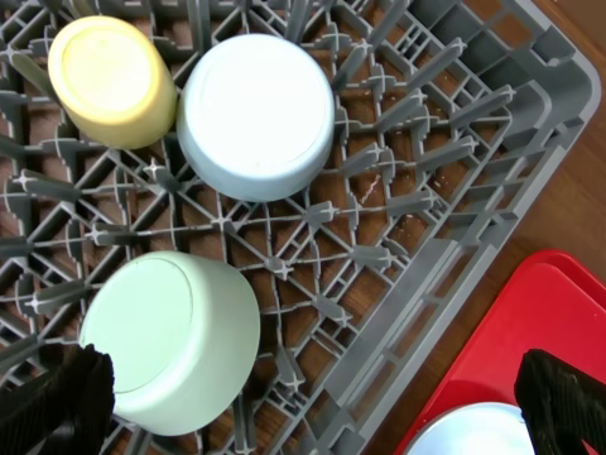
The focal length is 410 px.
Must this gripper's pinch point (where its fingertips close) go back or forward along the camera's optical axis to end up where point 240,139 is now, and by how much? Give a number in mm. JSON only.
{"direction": "forward", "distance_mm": 171}

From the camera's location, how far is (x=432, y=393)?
380 mm

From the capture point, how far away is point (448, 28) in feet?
1.196

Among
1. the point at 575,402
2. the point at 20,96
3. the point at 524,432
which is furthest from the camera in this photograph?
the point at 524,432

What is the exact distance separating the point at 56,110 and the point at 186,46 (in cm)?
11.9

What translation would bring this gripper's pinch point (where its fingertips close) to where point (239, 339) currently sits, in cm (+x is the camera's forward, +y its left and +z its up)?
(15.3, 4.0, -3.4)

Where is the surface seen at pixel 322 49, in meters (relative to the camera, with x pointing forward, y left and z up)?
(0.362, -0.017, 0.157)

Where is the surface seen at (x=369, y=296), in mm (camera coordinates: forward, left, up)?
(373, -61, -63)

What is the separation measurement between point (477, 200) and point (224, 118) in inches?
9.06

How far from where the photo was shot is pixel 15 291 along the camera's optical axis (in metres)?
0.307

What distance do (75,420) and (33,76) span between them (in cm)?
26.2

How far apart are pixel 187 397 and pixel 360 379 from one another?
135mm

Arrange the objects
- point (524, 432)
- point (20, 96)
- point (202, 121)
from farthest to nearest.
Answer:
point (524, 432) > point (20, 96) > point (202, 121)

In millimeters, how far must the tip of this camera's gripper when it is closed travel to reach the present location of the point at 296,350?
263

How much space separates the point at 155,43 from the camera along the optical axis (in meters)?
0.323

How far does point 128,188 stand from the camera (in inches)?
12.79

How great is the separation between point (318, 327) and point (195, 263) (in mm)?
141

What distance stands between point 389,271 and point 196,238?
17.2 centimetres

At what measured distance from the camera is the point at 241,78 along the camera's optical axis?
0.268 metres

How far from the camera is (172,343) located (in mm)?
232

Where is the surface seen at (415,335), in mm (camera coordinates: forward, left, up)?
(295, -82, -79)

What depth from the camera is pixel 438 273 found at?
317 millimetres

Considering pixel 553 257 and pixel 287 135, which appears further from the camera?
pixel 553 257

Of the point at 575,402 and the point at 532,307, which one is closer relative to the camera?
the point at 575,402

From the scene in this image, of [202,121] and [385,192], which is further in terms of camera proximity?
[385,192]

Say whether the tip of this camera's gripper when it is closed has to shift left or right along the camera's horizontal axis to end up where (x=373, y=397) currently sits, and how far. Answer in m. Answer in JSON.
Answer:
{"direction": "right", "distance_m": 0.049}

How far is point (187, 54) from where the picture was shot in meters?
0.340
